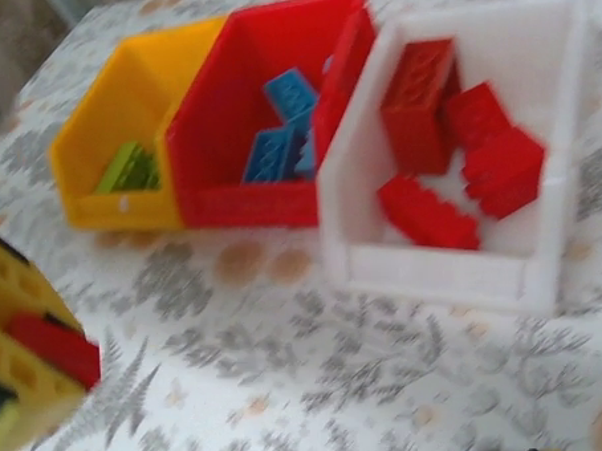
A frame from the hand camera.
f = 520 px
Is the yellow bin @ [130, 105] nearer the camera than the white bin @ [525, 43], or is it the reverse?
The white bin.

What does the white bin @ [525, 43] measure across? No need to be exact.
12cm.

